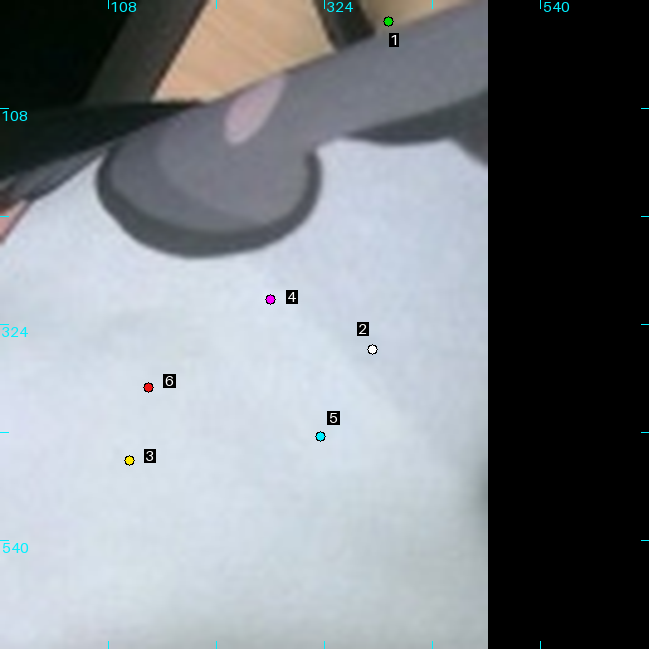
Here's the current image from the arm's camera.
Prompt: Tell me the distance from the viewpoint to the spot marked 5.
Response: approx. 6.1 cm

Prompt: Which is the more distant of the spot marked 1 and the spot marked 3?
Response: the spot marked 1

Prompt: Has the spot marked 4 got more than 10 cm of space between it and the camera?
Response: no

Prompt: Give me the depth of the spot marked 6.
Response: approx. 6.7 cm

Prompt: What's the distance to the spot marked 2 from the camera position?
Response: approx. 6.0 cm

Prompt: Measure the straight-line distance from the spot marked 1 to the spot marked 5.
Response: approx. 46.9 cm

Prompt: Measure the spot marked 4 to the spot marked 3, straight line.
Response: approx. 1.4 cm

